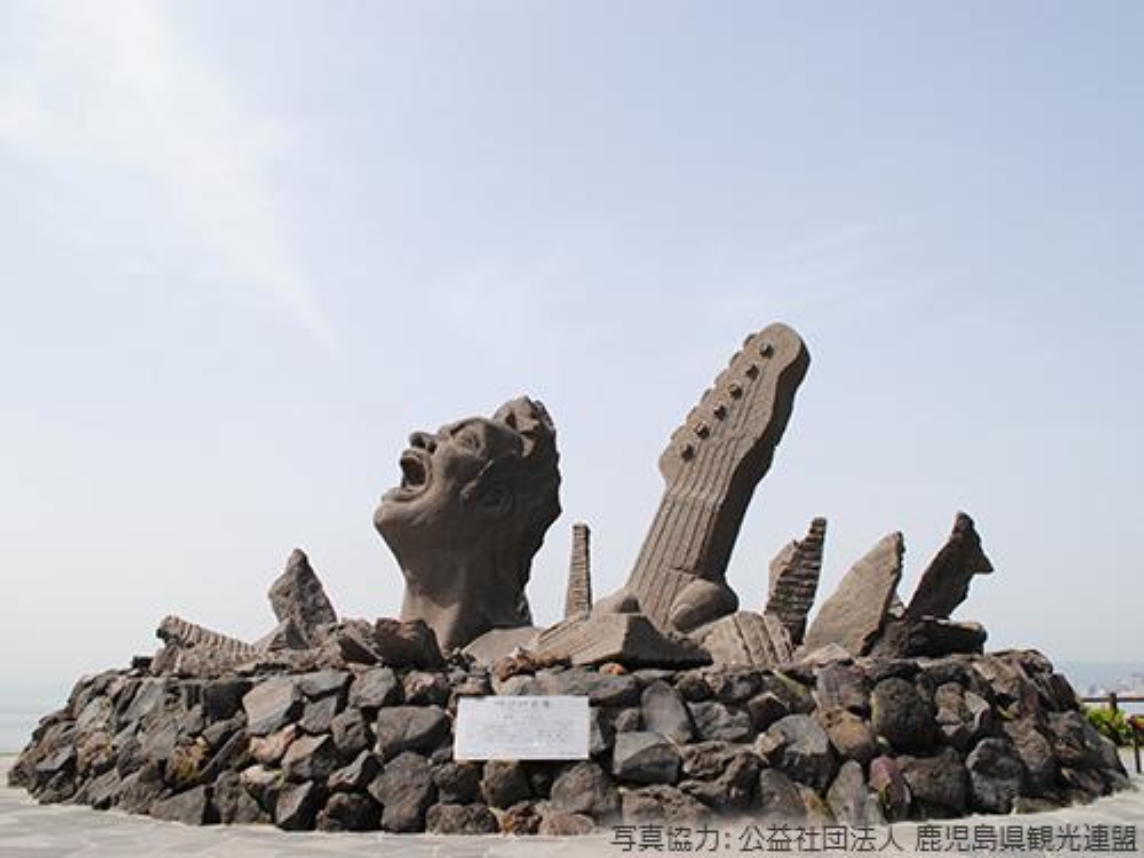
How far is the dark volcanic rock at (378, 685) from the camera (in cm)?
495.7
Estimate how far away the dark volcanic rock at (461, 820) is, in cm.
443.8
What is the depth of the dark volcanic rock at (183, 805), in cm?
492.2
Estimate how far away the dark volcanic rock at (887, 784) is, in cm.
452.3
